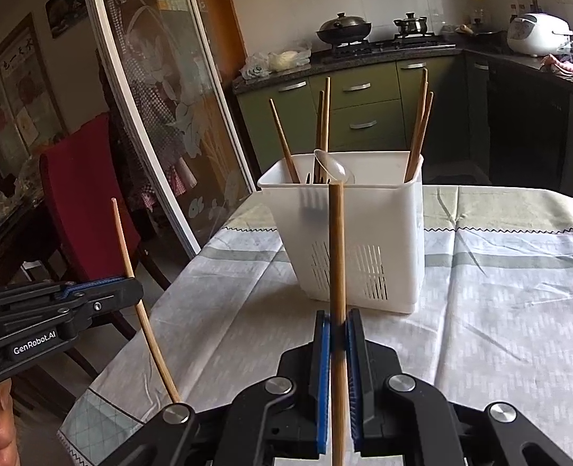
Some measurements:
Report the depth difference of the surface at (304, 129) with respect to the surface at (215, 319).
Answer:
135.8 cm.
Estimate the camera's range to the surface at (296, 105).
Answer:
167.1 cm.
For this image, determine the depth of the surface at (314, 296).
Answer:
37.3 cm.
Depth estimate for the surface at (53, 193), please.
Answer:
77.0 cm.
What is the true 3D distance from the surface at (53, 193) to the surface at (314, 296)?
Answer:
84.4 cm.
dist the surface at (388, 243) to the surface at (81, 196)?
Answer:
103.4 cm.
Which of the surface at (81, 196) and the surface at (388, 243) is the camera farther from?
Answer:
The surface at (81, 196).
